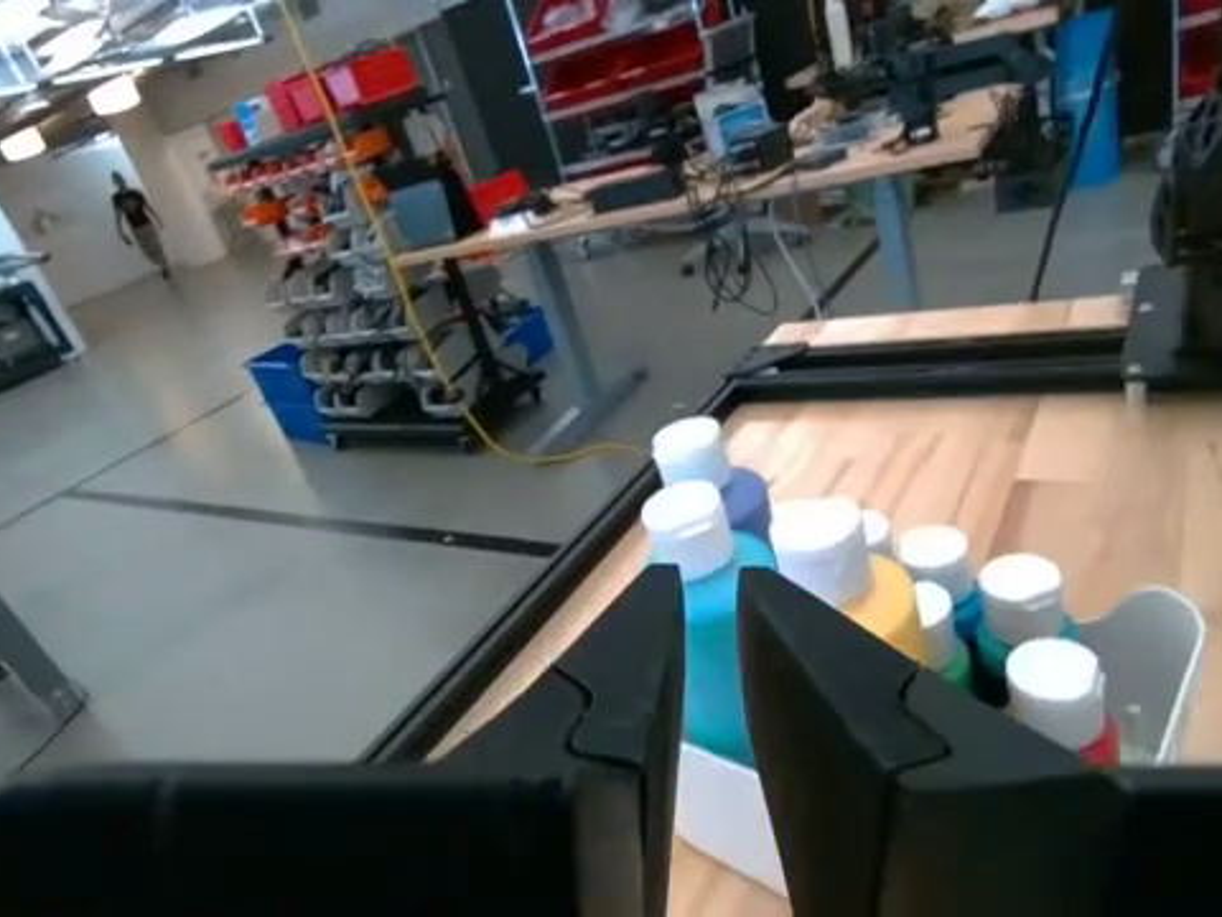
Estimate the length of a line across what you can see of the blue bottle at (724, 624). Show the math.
Physical size ≈ 10.2 cm
Edges: (696, 481), (753, 766)
Size in the image = sqrt((753 - 696)^2 + (766 - 481)^2) = 291 px
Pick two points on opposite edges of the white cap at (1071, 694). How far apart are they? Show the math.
Physical size ≈ 2.6 cm
Edges: (1010, 698), (1104, 692)
Size in the image = sqrt((1104 - 1010)^2 + (698 - 692)^2) = 94 px
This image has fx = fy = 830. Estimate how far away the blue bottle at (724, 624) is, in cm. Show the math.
Distance = focal length * physical size / size in the image = 830 * 10.2 / 291 = 29.1 cm
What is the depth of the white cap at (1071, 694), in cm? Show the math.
Distance = focal length * physical size / size in the image = 830 * 2.6 / 94 = 23.0 cm
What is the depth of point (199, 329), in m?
5.626
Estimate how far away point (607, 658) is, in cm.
7.8
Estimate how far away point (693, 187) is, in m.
2.169
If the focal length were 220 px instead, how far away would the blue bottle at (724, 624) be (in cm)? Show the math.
Distance = focal length * physical size / size in the image = 220 * 10.2 / 291 = 7.7 cm
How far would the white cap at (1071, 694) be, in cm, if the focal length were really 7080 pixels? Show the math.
Distance = focal length * physical size / size in the image = 7080 * 2.6 / 94 = 195.8 cm
